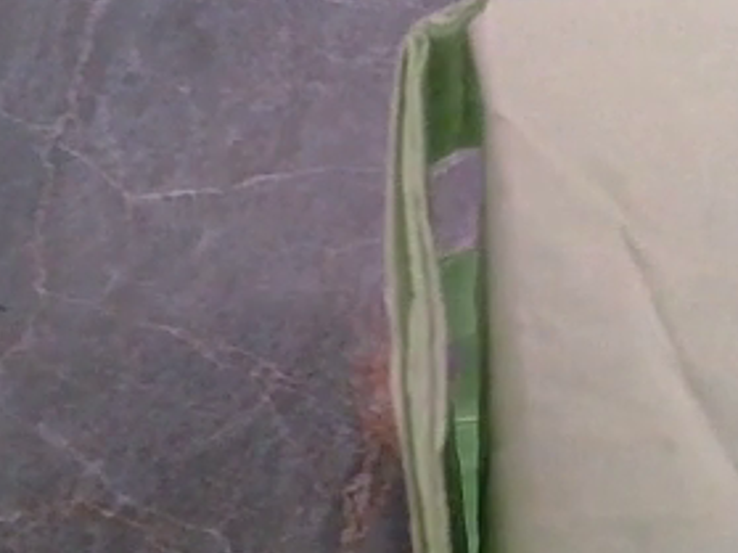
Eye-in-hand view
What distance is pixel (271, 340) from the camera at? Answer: Approx. 0.147m
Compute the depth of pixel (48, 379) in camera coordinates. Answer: Approx. 0.141m
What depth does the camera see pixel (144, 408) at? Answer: Approx. 0.143m
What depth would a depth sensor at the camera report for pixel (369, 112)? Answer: Approx. 0.154m
